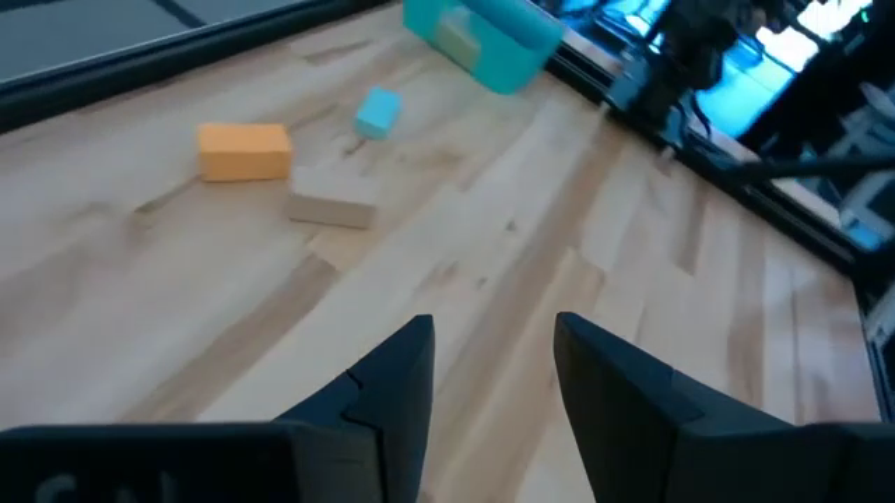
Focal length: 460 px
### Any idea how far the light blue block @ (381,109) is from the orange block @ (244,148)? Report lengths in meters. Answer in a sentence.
Going straight from the light blue block @ (381,109) to the orange block @ (244,148) covers 0.149 metres.

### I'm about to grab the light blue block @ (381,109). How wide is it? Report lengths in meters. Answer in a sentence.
The physical width of the light blue block @ (381,109) comes out to 0.033 metres.

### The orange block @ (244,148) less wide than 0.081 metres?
yes

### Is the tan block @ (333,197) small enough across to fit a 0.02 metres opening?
no

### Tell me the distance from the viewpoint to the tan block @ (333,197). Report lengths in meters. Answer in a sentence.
Along the camera's viewing axis, the tan block @ (333,197) is 0.329 metres out.

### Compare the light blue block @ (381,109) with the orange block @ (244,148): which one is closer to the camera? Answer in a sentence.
From the camera's viewpoint, the closer of the light blue block @ (381,109) and the orange block @ (244,148) is the orange block.

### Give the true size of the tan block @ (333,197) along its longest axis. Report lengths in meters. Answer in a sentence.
The estimate for the length of the tan block @ (333,197) is 0.059 metres.

